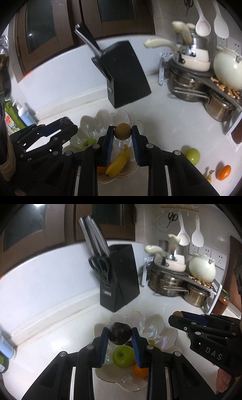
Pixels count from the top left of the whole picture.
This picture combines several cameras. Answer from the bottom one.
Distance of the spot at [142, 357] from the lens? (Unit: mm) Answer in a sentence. It's 66 millimetres away.
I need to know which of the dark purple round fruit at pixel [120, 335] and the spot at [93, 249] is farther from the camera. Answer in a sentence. The spot at [93, 249] is farther.
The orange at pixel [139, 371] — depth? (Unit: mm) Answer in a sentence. The depth is 138 millimetres.
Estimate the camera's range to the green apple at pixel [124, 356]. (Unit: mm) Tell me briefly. Depth: 160 millimetres.
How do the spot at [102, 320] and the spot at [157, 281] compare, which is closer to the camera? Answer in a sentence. The closer one is the spot at [102, 320].
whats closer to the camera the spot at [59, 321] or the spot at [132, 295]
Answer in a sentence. Pretty sure it's the spot at [59, 321].
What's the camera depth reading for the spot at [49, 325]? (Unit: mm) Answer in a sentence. I'd say 272 millimetres.
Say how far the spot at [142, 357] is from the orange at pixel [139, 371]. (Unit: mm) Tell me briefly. About 108 millimetres, straight-line.
